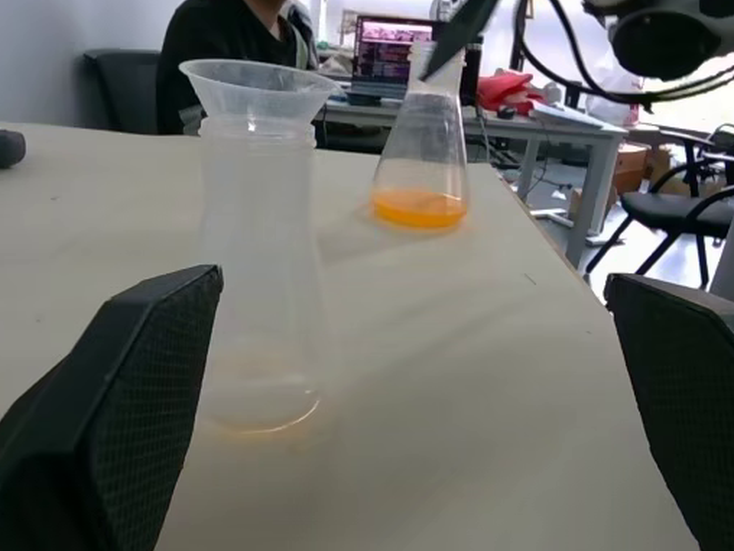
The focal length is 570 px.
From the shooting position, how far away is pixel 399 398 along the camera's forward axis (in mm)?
287

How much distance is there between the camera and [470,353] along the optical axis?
1.098ft

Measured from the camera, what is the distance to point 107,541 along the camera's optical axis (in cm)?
6.3

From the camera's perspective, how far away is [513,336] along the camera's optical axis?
1.177ft

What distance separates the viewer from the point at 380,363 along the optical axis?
12.41 inches

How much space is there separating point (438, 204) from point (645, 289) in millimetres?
431

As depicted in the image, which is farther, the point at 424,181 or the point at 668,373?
the point at 424,181

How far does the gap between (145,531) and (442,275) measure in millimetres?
379

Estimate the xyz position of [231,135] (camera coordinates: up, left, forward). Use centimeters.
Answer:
(4.7, 4.6, 19.2)

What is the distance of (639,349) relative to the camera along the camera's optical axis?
3.61 inches

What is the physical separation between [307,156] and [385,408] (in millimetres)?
132

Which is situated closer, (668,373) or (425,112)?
(668,373)

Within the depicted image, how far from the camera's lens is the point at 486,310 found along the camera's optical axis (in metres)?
0.391

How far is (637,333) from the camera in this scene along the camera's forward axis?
92 millimetres

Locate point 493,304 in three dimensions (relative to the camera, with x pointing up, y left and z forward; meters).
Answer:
(-0.020, -0.088, 0.399)

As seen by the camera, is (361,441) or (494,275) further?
(494,275)

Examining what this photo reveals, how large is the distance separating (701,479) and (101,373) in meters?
0.075

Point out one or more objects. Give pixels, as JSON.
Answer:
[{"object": "funnel", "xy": [265, 88]}, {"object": "bottle", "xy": [256, 281]}]
